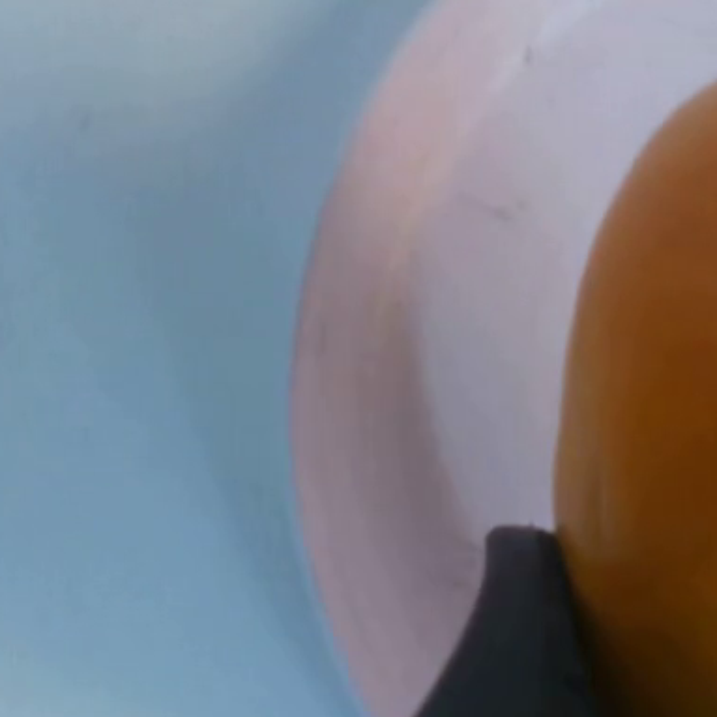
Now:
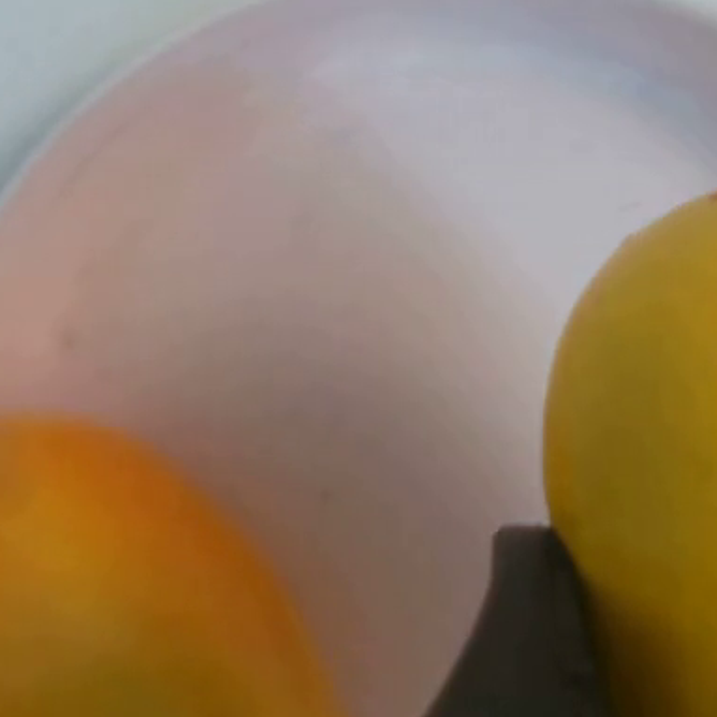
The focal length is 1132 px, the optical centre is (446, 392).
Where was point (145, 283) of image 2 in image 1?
[621, 39]
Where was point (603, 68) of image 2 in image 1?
out of view
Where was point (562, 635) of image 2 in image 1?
on the gripper
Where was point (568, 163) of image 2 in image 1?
out of view
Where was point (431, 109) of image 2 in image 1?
out of view
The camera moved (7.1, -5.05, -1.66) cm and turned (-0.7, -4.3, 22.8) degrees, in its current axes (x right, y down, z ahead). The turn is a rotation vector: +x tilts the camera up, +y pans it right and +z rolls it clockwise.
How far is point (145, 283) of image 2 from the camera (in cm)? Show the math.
Match in image 1: (621, 39)
Lens distortion: small
Without the rotation = (621, 39) rotated by (0.7, 4.3, -22.8) degrees = (551, -37)
Disparity in x = 551 - 145 = 406 px
Pixels from centre = 551 - 446 = 105 px
Depth = (focal length × move right - pixels from centre × move ahead) / disparity = (1132 × 7.1 - 105 × (-1.66)) / 406 = (8037.2 - (-174.3)) / 406 = 8211.5 / 406 = 20.2 cm
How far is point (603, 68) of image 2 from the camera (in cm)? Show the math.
Match in image 1: out of view, so can't triangulate
Estimated depth ≈ 18.7 cm
